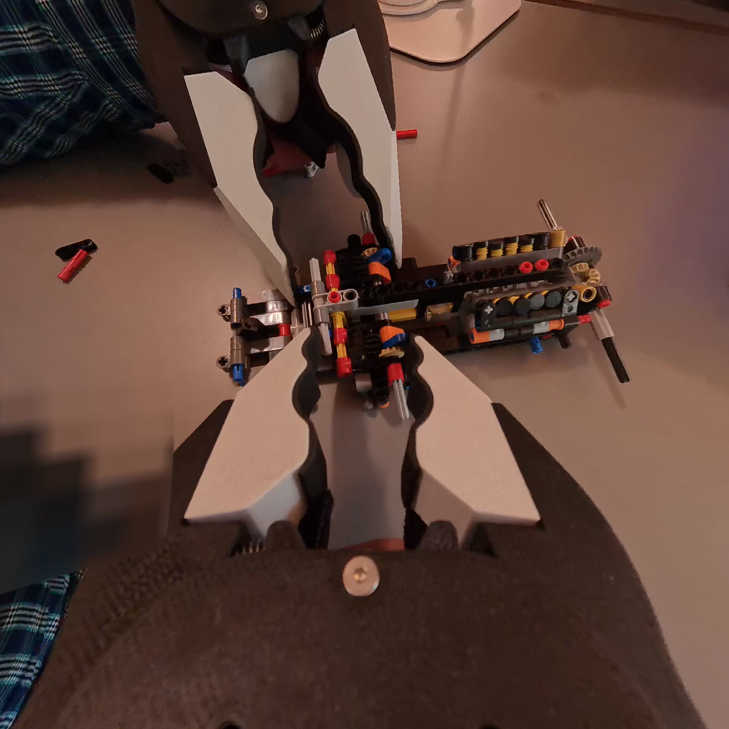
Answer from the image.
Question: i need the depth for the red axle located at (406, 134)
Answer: Looks like 247 mm.

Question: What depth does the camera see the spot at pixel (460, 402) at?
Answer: Approximately 91 mm.

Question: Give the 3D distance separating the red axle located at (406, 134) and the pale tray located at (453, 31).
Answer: Straight line: 170 mm.

